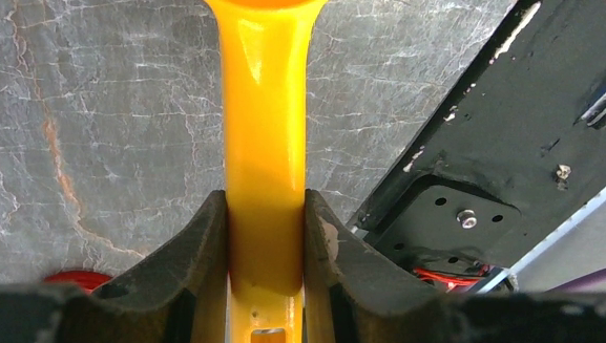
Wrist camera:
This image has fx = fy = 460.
Check which of the surface at [465, 116] and the surface at [47, 81] is farther from the camera.
the surface at [465, 116]

Check which of the surface at [471, 193] and the surface at [267, 316] is farther from the camera.
the surface at [471, 193]

Check which of the surface at [348, 294] and the surface at [116, 109] is farther from the camera.
the surface at [116, 109]

the camera and the surface at [602, 57] more than 400 mm apart? Write 1 for yes and 0 for no.
0

Please compute the straight-line distance between the surface at [267, 316] and the surface at [465, 116]. Give it in millimetres.
143 mm

Quick check: how far is the surface at [116, 109] from the surface at [47, 81] in millimetres?
30 mm

